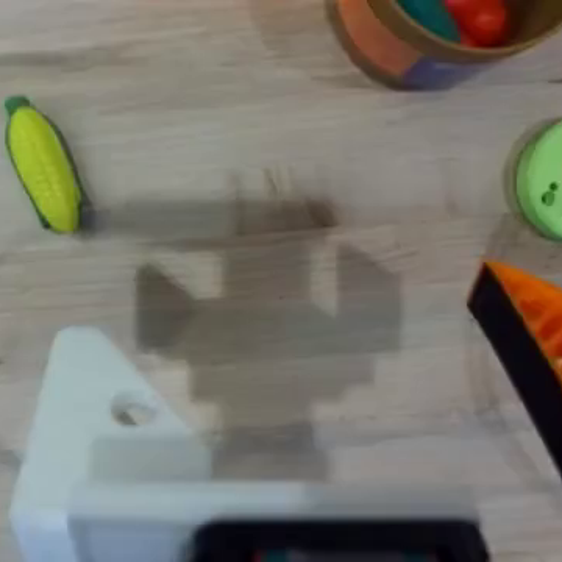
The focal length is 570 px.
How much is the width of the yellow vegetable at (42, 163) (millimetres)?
36 mm
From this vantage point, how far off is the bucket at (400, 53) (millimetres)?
372 mm
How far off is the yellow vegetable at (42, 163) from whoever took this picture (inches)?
14.9 in
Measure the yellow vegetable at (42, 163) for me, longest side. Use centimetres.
10.2 cm
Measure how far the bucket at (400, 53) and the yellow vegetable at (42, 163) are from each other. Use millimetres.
246 mm
